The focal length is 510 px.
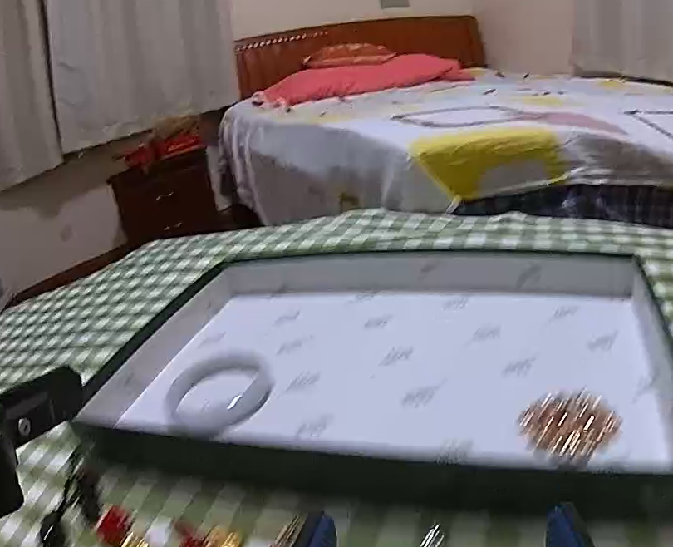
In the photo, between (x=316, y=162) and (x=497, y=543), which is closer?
(x=497, y=543)

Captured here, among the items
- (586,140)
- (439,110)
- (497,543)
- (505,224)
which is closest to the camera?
(497,543)

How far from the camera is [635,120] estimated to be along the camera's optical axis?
2.789 feet

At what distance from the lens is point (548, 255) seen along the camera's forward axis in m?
0.336

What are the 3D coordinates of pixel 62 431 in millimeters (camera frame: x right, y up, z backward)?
(-200, -97, -313)

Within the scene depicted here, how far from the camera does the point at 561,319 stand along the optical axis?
1.012ft

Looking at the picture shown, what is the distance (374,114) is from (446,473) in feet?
3.000

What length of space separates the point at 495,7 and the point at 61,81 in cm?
225.2

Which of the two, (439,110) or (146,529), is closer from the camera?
(146,529)

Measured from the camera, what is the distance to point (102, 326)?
1.530 feet

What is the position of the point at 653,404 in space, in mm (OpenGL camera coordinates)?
(162, -62, -218)

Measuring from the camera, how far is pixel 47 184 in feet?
7.560

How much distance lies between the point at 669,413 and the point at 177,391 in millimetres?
283

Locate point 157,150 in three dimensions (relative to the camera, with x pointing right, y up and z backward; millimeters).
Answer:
(-832, 592, -2215)

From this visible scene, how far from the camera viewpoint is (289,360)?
32.7 centimetres

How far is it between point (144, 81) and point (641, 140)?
224.0cm

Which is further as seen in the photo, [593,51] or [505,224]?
[593,51]

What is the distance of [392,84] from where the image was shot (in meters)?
2.127

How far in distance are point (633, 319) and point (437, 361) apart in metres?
0.138

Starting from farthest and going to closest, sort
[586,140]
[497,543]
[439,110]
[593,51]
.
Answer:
[593,51] → [439,110] → [586,140] → [497,543]

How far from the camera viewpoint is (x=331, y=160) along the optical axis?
0.875 m

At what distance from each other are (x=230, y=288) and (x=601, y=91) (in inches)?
53.82

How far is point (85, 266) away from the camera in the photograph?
2466 mm
